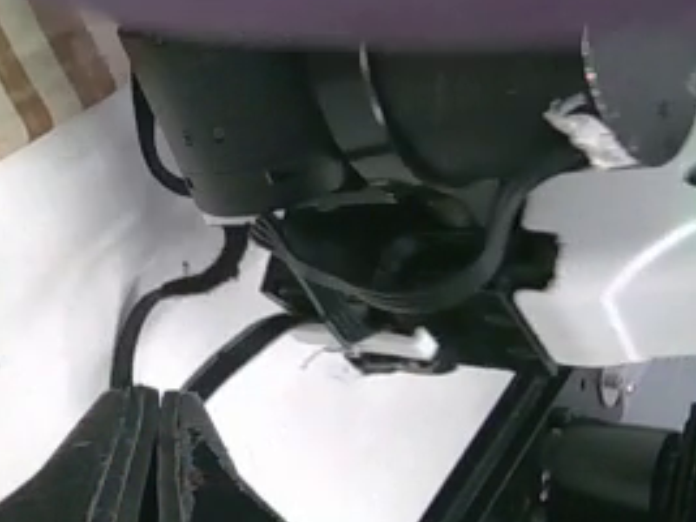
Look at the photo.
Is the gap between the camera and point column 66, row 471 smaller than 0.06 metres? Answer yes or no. no
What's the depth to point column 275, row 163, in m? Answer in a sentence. The range from the camera to point column 275, row 163 is 0.215 metres.
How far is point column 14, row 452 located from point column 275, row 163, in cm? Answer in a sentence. Taking depth into account, point column 14, row 452 and point column 275, row 163 are 10.9 centimetres apart.
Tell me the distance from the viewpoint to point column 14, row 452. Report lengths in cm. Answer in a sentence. From the lens, point column 14, row 452 is about 25.8 centimetres away.
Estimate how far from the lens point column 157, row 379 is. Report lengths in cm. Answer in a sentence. In camera coordinates, point column 157, row 379 has a depth of 30.3 centimetres.
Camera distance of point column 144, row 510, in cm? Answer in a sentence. Looking through the camera, point column 144, row 510 is about 11.5 centimetres away.
